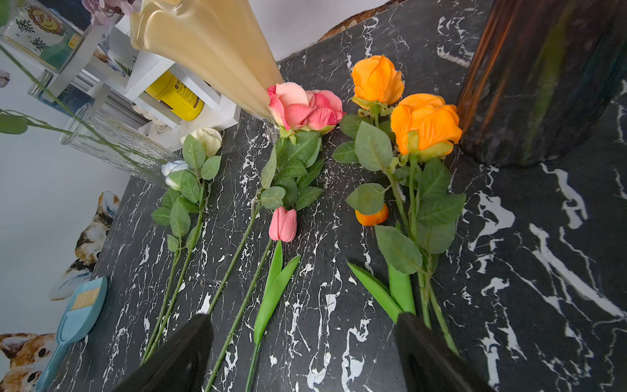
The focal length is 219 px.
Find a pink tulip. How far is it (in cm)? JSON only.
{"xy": [283, 224], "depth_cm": 29.2}
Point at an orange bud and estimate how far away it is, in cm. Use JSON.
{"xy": [371, 217], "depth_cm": 24.5}
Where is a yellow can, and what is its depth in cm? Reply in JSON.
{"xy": [173, 95], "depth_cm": 50.3}
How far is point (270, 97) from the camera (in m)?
0.307
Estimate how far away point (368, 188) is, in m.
0.245
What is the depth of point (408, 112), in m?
0.233
